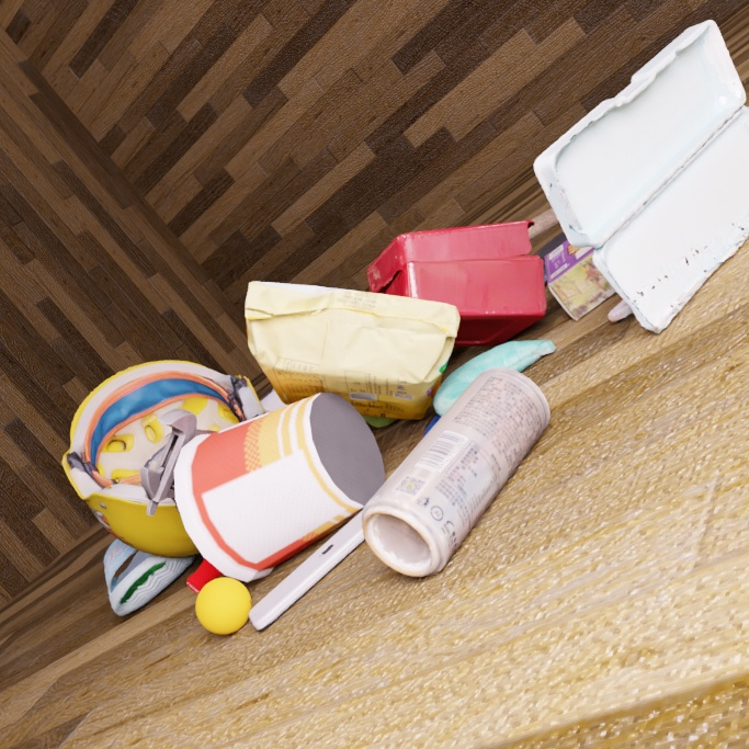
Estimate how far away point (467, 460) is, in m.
0.551
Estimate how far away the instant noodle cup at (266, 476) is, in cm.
78.6
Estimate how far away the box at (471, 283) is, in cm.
88.6
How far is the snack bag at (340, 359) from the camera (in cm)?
82.8
